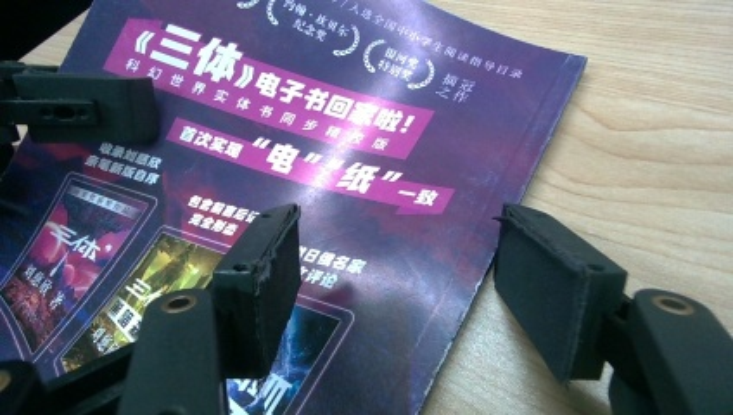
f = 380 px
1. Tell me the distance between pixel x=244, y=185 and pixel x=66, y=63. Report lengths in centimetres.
10.4
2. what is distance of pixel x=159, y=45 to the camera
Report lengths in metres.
0.154
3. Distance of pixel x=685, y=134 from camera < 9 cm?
Nope.
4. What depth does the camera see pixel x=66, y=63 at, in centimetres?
16.1
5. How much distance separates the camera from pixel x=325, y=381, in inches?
3.9
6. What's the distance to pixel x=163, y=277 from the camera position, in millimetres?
113
